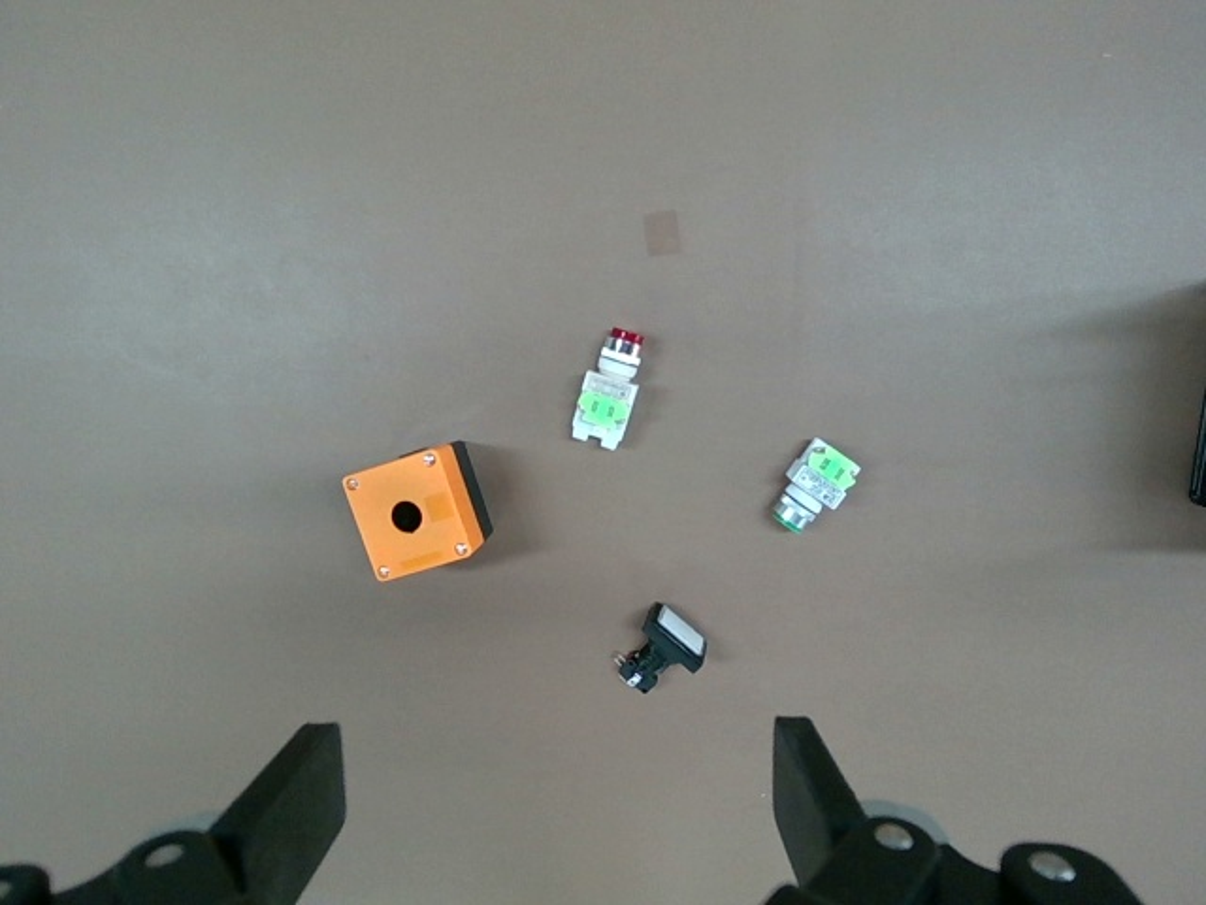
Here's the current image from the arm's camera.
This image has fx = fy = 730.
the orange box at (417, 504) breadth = 8.7 centimeters
